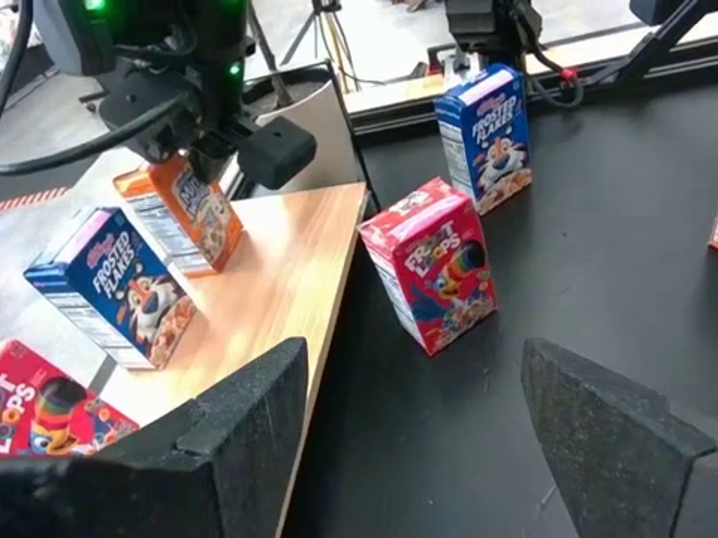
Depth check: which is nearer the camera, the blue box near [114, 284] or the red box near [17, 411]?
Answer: the red box
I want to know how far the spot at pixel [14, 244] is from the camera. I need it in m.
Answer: about 2.819m
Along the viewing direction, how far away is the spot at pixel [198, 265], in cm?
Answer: about 47.8cm
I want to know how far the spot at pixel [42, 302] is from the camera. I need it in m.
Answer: about 2.300m
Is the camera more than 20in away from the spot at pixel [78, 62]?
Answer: no
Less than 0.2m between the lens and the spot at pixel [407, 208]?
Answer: no
